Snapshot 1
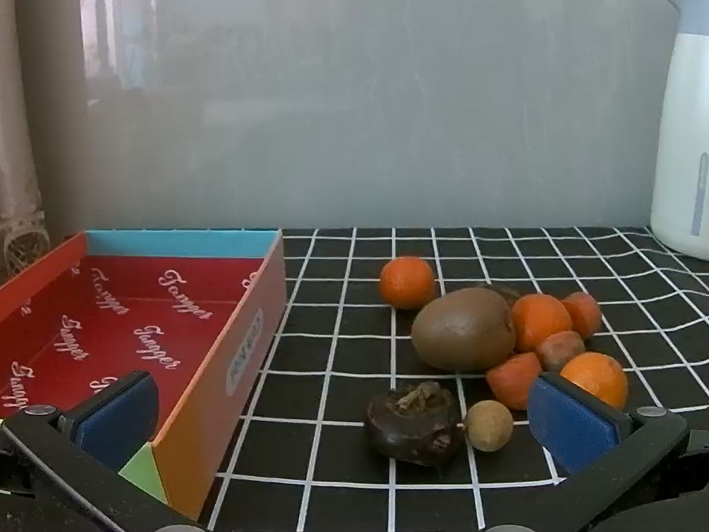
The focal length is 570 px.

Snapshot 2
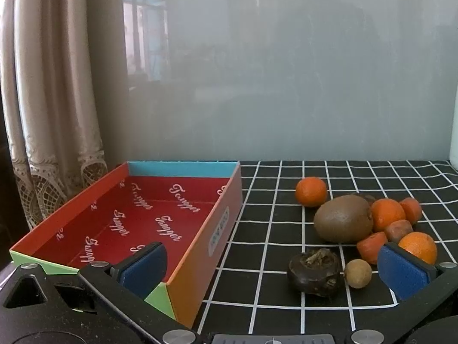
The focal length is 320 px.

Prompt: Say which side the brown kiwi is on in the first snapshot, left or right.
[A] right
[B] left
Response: A

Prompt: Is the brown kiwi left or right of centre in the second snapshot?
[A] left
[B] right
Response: B

